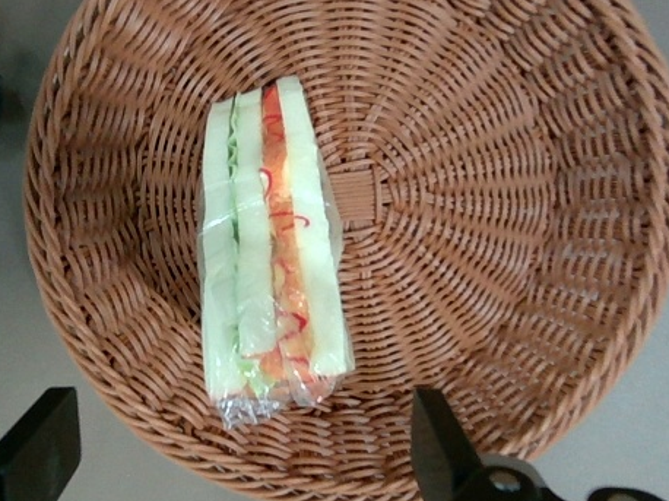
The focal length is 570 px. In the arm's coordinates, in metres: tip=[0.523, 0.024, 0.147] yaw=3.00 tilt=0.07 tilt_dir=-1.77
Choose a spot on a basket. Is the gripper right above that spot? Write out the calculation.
Basket: at (487, 79)
Where the gripper would land: (254, 366)
Error right in the image ≈ 0.112 m
Error up in the image ≈ 0.107 m
Image right, in the arm's axes = (cos(yaw), sin(yaw)) = (cos(3.00), sin(3.00)) = (-0.990, 0.141)
Image up, in the arm's axes = (-sin(yaw), cos(yaw)) = (-0.141, -0.990)
Move = error right × image right + error up × image up = 0.112 × (-0.990, 0.141) + 0.107 × (-0.141, -0.990) = (-0.126, -0.090) m
Target = tip + move = (0.523, 0.024) + (-0.126, -0.090) = (0.397, -0.066) m
Length of the move = √((-0.126)² + (-0.090)²) = 0.155 m
Lined up (within 0.02 m)? 0.155 ≥ 0.02, so no
